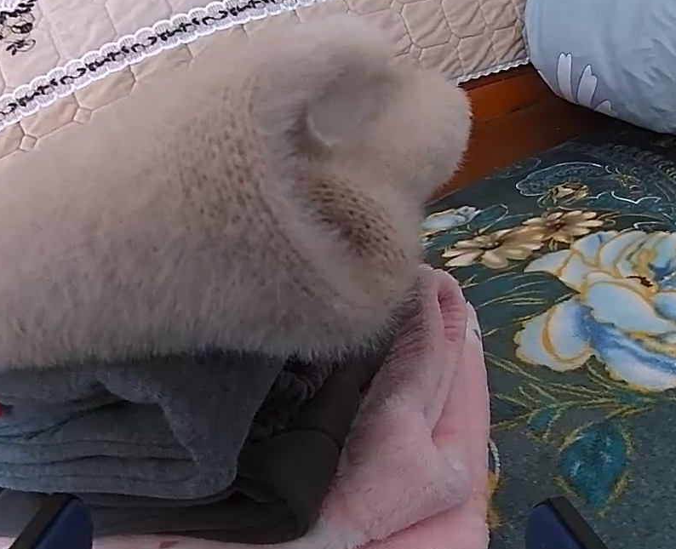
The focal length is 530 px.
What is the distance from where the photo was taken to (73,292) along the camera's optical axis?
0.310 ft

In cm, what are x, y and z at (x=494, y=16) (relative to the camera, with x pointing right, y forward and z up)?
(21.6, 63.7, 35.9)

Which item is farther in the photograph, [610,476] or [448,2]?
[448,2]

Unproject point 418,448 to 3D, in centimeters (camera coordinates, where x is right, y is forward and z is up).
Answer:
(2.5, 15.2, -5.2)

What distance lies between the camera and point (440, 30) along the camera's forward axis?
0.61 metres

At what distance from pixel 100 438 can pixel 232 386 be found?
5.3 centimetres

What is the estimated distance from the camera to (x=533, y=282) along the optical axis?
0.38m

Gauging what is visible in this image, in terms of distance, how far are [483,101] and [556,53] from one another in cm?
12.4

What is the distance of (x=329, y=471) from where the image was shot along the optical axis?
15.8 cm

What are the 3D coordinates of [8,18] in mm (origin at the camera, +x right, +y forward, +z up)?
(-346, 438, 295)

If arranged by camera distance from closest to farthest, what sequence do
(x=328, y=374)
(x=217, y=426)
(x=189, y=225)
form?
(x=189, y=225)
(x=217, y=426)
(x=328, y=374)

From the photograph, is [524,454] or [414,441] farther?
[524,454]

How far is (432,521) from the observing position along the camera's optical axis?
16.1 centimetres

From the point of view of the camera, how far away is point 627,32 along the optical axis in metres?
0.49

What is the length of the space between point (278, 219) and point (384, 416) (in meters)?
0.10

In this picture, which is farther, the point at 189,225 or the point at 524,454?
the point at 524,454

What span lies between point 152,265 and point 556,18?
2.229ft

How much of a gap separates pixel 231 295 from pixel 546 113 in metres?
0.73

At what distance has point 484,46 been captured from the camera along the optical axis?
64.2 cm

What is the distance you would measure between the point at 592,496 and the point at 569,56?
574 millimetres

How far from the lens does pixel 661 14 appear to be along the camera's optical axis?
44.4 cm

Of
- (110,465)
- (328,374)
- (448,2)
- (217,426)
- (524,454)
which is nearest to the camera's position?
(217,426)

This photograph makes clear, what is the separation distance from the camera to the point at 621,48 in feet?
1.66
